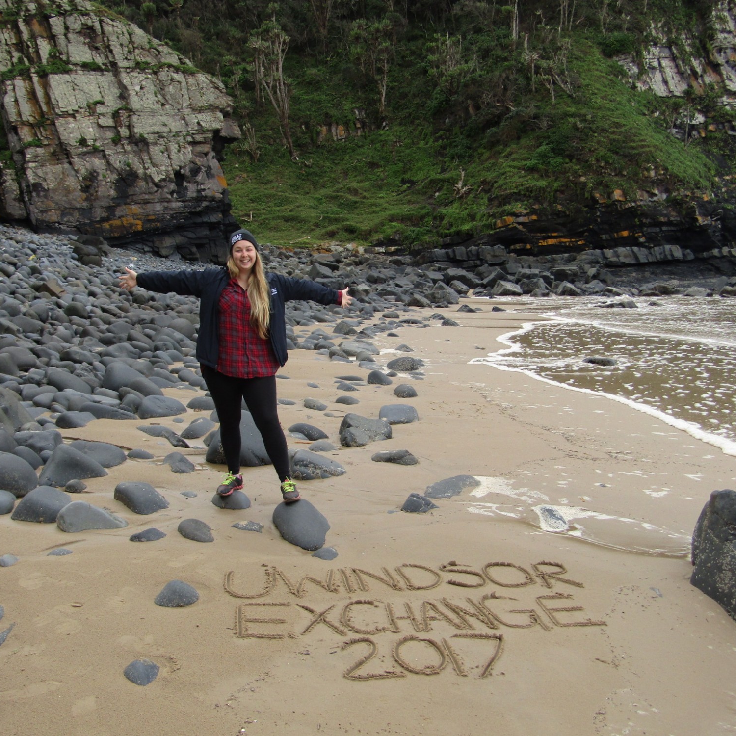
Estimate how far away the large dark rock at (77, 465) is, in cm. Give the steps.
Edge pixels: (40, 473), (107, 473)
Physical size ≈ 36.8 cm
Size in pixels = 107 − 40 = 67 px
Focal length ≈ 610 px
Distance from the camera = focal length × physical size ÷ size in pixels = 610 × 36.8 ÷ 67 = 335.0 cm
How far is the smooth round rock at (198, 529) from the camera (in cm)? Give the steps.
Edge pixels: (177, 529), (214, 539)
Physical size ≈ 17.9 cm
Size in pixels = √((214 − 177)² + (539 − 529)²) = 38 px
Distance from the camera = focal length × physical size ÷ size in pixels = 610 × 17.9 ÷ 38 = 287.3 cm
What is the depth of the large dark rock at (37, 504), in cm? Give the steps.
Edge pixels: (11, 517), (70, 498)
Physical size ≈ 29.3 cm
Size in pixels = √((70 − 11)² + (517 − 498)²) = 62 px
Distance from the camera = focal length × physical size ÷ size in pixels = 610 × 29.3 ÷ 62 = 288.3 cm
